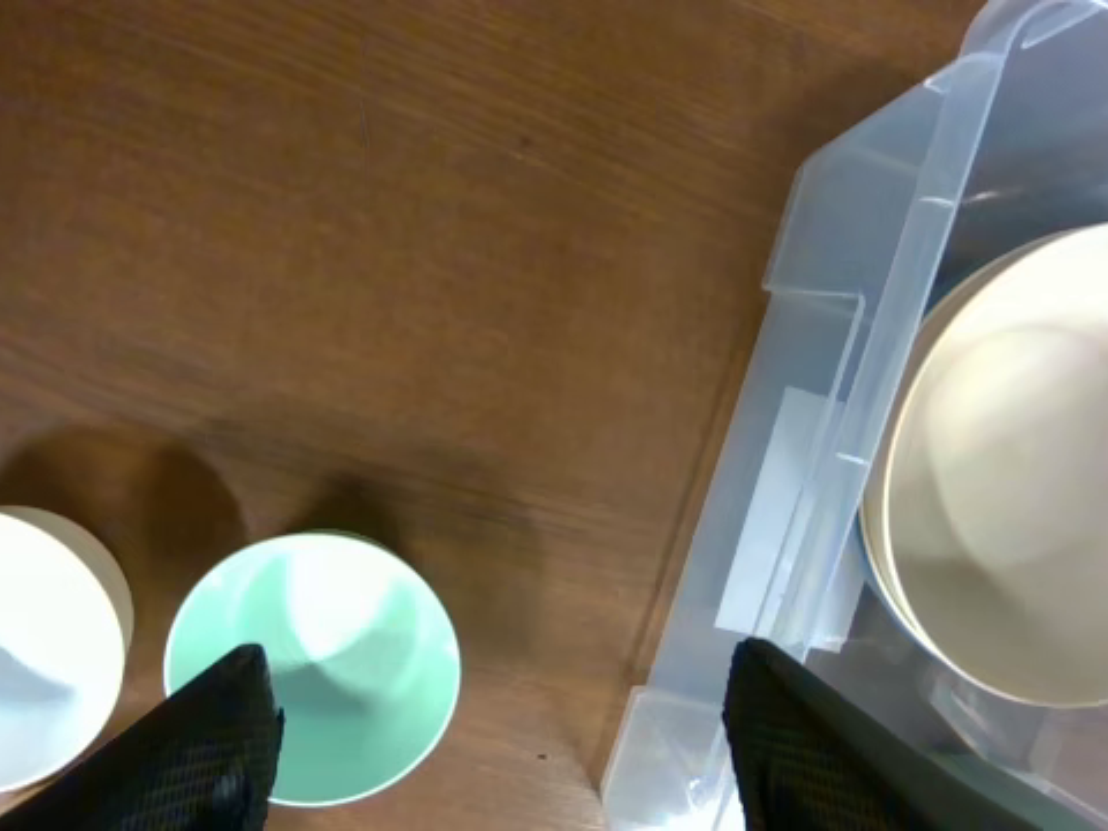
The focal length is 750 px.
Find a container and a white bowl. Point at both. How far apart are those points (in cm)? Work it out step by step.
Container: at (1074, 128), depth ~ 28.2 cm
White bowl: at (1058, 485), depth ~ 35.8 cm
Difference across the image ~ 15.1 cm
Depth difference = 35.8 - 28.2 = 7.6 cm
Total distance = sqrt(difference across the image**2 + depth difference**2) = sqrt(15.1**2 + 7.6**2) = 16.9 cm
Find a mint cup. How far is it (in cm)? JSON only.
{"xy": [315, 596], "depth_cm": 35.1}
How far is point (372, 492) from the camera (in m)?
0.349
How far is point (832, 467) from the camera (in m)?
0.230
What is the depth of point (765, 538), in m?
0.374
